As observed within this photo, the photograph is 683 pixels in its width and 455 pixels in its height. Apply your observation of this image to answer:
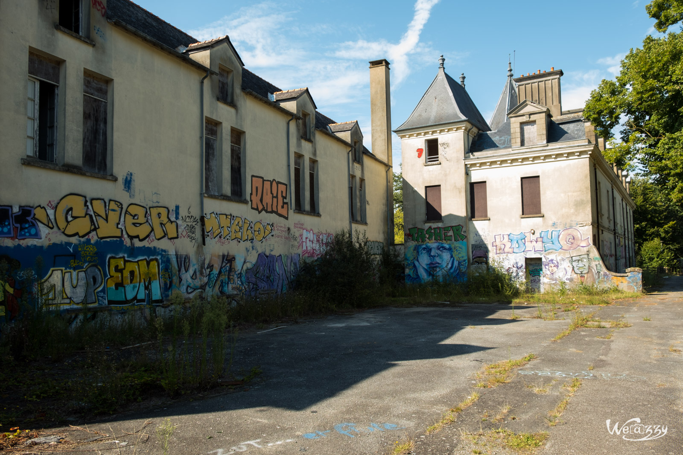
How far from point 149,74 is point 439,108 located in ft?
52.4

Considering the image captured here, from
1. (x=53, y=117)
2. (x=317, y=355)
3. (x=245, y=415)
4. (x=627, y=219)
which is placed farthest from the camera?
(x=627, y=219)

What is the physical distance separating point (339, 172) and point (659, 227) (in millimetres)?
34232

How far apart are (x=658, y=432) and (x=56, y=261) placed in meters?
9.38

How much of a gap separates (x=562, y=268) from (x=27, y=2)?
66.5 feet

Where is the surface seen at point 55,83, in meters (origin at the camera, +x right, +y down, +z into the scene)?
(-5.64, -2.84, 9.31)

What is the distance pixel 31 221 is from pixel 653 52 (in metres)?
21.3

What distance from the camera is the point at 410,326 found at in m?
11.5

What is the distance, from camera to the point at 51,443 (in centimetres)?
406

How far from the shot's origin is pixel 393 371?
669 cm

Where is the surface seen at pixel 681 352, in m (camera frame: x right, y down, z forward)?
(5.59, 2.06, 7.77)

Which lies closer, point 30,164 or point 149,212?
point 30,164

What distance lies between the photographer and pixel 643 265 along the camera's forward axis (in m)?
35.1

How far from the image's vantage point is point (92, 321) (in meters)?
9.24

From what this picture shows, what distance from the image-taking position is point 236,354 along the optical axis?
791 cm

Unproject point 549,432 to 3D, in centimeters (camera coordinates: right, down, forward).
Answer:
(186, 183, 423)

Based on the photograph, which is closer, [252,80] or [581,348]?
[581,348]

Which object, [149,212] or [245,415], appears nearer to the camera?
[245,415]

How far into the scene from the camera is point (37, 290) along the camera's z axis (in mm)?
8141

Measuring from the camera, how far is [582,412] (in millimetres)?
4719

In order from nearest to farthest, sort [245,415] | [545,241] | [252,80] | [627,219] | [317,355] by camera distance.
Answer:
1. [245,415]
2. [317,355]
3. [252,80]
4. [545,241]
5. [627,219]

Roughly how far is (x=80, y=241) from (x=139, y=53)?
4845 mm

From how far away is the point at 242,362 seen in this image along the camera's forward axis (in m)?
7.34
